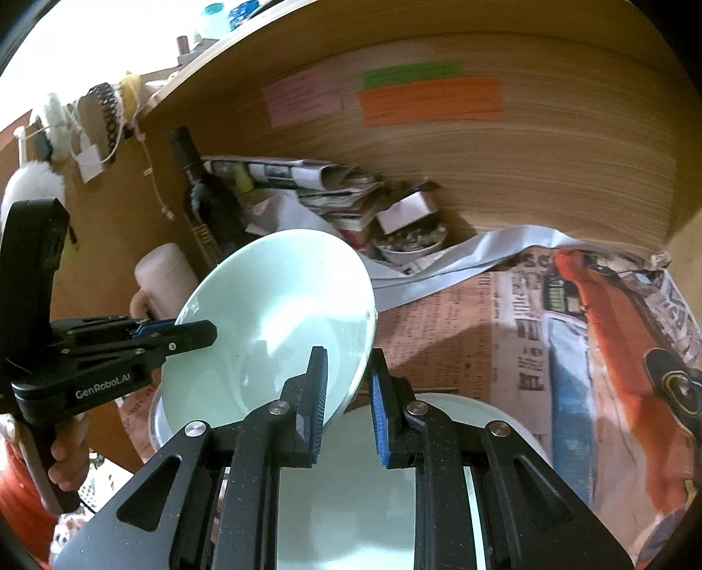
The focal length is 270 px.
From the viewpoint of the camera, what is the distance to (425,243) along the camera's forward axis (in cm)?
34.9

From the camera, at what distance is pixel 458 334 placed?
0.880ft

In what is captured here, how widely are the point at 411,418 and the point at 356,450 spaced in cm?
13.8

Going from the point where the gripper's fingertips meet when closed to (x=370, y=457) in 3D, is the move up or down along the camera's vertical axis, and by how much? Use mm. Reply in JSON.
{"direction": "down", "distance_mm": 93}

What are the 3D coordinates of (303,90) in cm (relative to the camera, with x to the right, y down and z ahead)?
(-6.5, -32.5, 34.9)

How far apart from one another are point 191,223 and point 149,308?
137 millimetres

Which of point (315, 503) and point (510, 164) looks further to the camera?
point (510, 164)

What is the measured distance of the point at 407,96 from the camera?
0.298 meters

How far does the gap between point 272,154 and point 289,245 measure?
376 millimetres

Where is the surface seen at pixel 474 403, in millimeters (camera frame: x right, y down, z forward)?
(96, 84, 170)

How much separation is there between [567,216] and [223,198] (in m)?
0.477

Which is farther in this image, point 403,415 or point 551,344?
point 551,344

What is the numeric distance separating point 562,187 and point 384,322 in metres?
0.322

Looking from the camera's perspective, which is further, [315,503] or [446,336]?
[446,336]

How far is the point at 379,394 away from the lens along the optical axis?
3.48 inches

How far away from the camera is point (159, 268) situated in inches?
11.55

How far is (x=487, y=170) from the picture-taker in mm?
316

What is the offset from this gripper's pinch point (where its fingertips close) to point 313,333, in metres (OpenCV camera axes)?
(-0.020, -0.009, 0.036)

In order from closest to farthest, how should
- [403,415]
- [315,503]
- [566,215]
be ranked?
[403,415] < [315,503] < [566,215]

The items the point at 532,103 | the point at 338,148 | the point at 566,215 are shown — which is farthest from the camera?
the point at 338,148

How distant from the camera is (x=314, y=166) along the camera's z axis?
1.014 feet

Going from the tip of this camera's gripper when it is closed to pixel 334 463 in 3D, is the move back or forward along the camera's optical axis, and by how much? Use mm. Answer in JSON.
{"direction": "forward", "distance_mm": 45}

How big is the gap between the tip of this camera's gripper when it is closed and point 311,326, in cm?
4.6

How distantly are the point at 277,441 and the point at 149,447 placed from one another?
0.305m

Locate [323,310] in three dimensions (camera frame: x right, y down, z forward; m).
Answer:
(-0.013, 0.013, 0.167)

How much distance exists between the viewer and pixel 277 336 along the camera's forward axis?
0.175 meters

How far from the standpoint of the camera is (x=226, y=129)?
1.364 ft
